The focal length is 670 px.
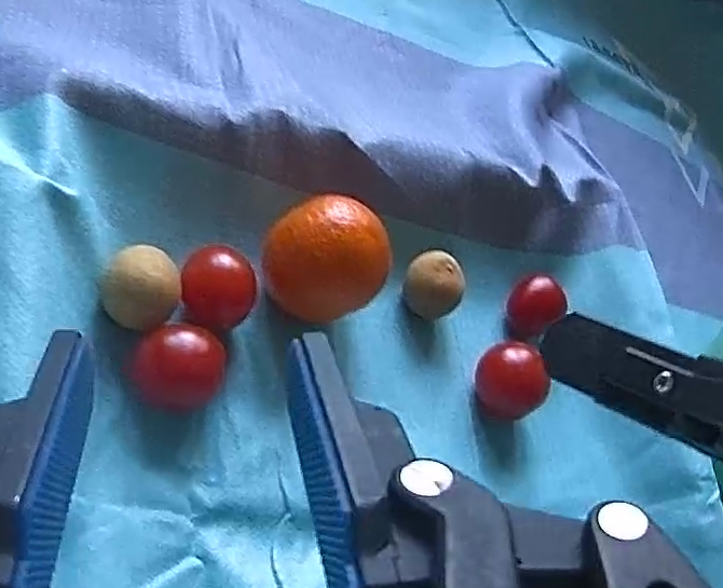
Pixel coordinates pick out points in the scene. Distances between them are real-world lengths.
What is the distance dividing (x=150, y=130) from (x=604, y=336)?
0.162 metres

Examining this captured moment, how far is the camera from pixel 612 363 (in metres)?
0.158

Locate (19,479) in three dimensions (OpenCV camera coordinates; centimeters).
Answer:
(-4.2, 2.6, 7.6)

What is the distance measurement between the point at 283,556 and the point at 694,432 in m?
0.124

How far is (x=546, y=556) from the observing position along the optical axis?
80 mm

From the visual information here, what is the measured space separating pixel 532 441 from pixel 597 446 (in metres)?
0.042

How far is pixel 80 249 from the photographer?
19.0 cm

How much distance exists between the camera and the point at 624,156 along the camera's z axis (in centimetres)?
46.2

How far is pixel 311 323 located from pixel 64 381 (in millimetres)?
150

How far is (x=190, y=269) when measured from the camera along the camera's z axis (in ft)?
0.681

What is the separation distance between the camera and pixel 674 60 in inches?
24.96

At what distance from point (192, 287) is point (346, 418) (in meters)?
0.120

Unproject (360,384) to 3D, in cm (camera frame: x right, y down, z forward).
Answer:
(0.1, 3.4, 24.7)

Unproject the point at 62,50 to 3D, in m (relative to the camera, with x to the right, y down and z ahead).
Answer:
(-0.115, -0.094, 0.226)

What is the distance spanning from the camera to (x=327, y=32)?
1.131 ft

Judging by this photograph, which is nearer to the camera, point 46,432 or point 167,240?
point 46,432

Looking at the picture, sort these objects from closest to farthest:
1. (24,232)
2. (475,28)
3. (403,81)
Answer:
(24,232)
(403,81)
(475,28)

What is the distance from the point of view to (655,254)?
41.8 cm

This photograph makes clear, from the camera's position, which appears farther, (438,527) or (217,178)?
(217,178)

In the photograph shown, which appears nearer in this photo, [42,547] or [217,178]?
[42,547]

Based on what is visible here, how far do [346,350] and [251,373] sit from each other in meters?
0.042

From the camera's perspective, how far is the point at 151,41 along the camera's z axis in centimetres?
25.7

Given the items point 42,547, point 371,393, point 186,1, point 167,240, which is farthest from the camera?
point 186,1
